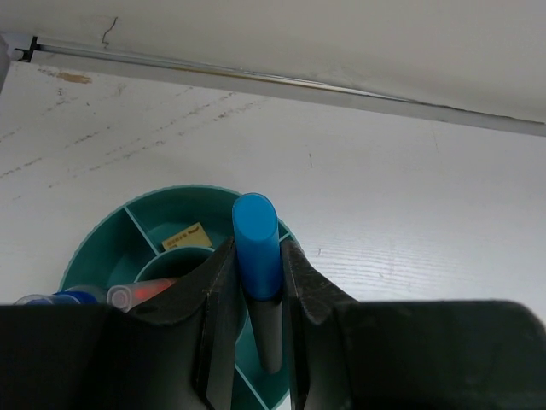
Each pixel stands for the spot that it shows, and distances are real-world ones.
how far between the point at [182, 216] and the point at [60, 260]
Approximately 0.110 m
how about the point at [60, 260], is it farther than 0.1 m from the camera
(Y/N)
Y
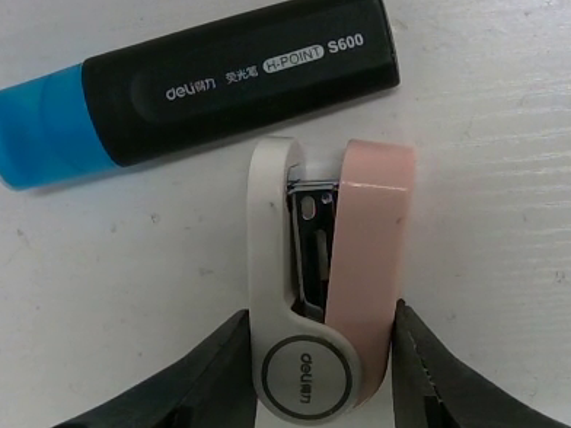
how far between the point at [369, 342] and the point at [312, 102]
Approximately 0.057 m
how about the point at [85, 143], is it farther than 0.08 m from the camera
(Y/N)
Y
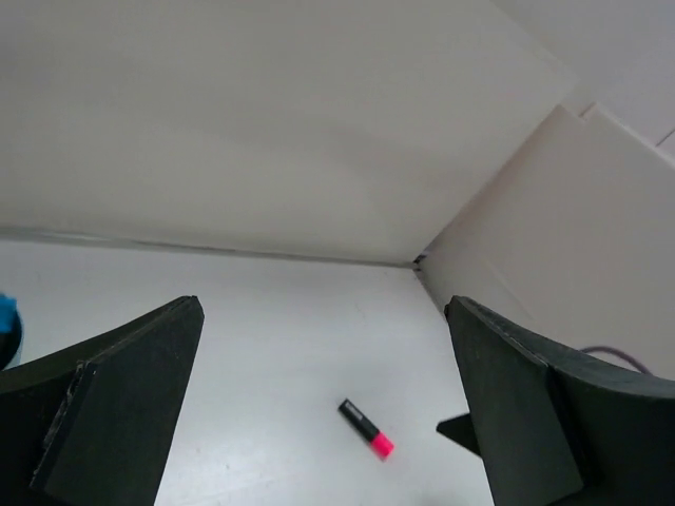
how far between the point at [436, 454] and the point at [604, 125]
Approximately 0.702 m
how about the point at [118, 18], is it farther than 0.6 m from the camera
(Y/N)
N
